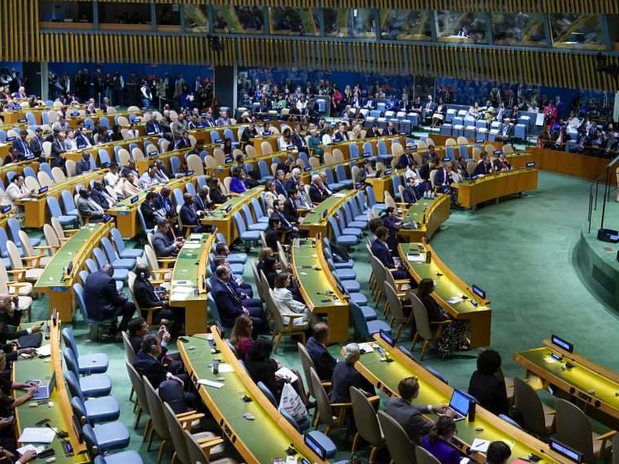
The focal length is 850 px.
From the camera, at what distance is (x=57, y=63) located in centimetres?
3074

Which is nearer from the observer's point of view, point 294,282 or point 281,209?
point 294,282

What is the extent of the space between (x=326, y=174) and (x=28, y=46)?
13114 mm

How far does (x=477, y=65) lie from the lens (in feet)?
79.3

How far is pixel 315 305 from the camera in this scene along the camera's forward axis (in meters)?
10.8

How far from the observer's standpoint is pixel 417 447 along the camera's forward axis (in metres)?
7.02

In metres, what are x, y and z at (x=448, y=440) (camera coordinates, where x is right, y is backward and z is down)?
(1.18, -7.32, 1.78)

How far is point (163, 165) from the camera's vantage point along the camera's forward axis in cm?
1915

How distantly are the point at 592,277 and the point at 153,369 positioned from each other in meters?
8.95

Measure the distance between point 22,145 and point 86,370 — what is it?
10663 mm

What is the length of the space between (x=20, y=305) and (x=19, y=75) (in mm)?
21380

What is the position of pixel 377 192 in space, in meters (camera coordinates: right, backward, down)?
(1.50, -18.72, -0.87)

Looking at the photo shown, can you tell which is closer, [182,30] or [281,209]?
[281,209]

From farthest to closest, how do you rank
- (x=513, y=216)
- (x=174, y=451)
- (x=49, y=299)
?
(x=513, y=216)
(x=49, y=299)
(x=174, y=451)

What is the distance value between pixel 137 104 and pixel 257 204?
16.7 m

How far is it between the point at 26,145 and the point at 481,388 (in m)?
13.6

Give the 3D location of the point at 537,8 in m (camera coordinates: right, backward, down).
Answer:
(5.82, -21.54, -5.71)

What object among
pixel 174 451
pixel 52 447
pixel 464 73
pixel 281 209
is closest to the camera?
pixel 52 447

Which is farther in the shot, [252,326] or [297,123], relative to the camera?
[297,123]

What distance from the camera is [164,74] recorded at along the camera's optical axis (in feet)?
105

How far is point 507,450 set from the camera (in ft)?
21.5

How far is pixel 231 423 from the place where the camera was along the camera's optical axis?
7.52 meters

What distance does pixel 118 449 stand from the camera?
26.0 ft
